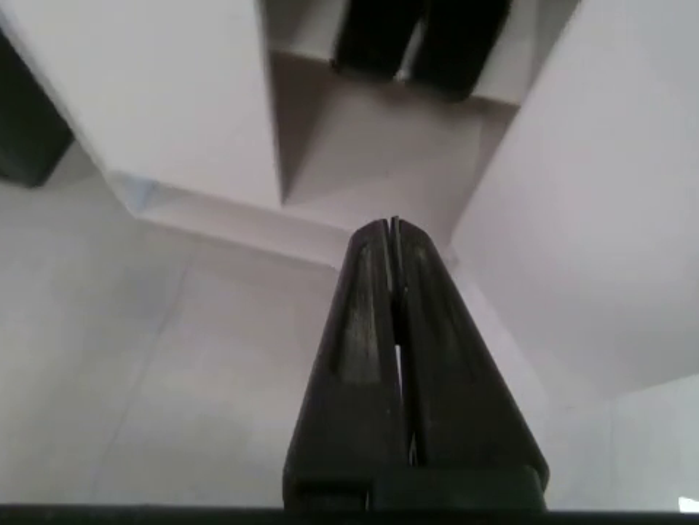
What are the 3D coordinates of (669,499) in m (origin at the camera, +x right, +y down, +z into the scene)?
(0.437, 0.324, 0.641)

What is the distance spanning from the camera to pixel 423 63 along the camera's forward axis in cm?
52.7

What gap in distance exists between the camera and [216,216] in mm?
831

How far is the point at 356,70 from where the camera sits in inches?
20.75

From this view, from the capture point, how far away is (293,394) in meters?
0.714

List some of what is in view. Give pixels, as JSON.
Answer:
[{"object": "open door", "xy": [650, 190]}, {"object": "black slippers", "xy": [430, 35]}]

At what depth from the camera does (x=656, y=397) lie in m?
0.696

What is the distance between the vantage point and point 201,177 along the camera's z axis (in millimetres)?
719

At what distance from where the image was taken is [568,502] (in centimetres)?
63.2

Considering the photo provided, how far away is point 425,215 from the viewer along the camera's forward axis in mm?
715

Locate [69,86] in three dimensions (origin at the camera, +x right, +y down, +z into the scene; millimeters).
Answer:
(-353, -221, 598)
